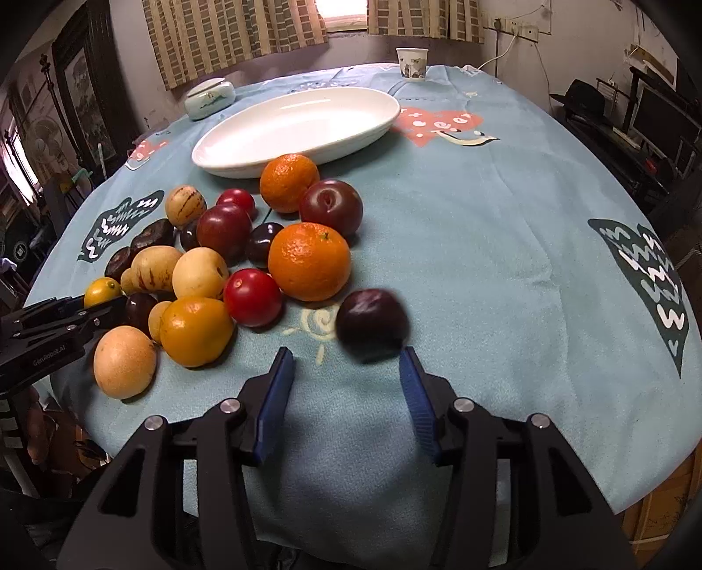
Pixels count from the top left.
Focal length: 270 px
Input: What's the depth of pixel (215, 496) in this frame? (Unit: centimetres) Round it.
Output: 4 centimetres
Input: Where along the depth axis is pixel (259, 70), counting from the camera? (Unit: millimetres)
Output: 945 millimetres
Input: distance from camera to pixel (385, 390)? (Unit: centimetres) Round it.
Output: 12 centimetres
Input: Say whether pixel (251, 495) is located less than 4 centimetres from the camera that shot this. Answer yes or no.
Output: no
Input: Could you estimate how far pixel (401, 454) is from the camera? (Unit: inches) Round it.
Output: 4 inches
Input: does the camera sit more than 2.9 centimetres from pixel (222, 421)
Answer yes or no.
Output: yes
